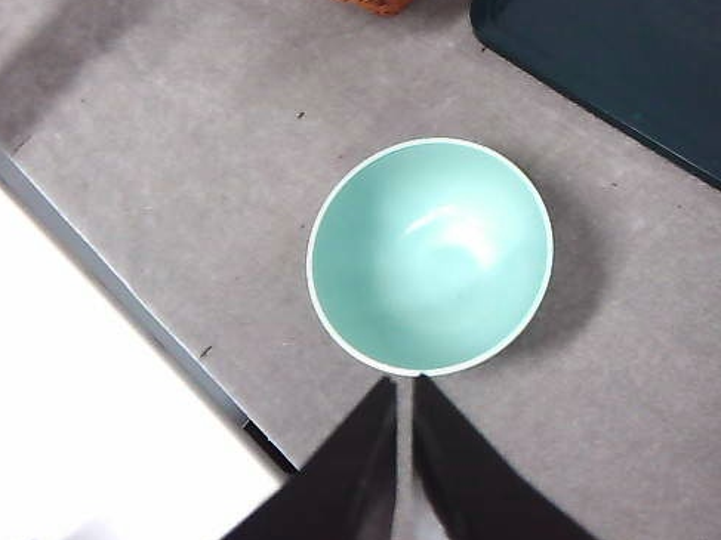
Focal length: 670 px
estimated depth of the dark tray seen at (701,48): 35.7 centimeters
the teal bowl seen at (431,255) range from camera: 37.3 centimeters
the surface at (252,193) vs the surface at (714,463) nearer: The surface at (714,463)
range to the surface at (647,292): 33.4 centimeters
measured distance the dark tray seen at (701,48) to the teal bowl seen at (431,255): 18.9 centimeters
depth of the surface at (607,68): 37.0 centimeters
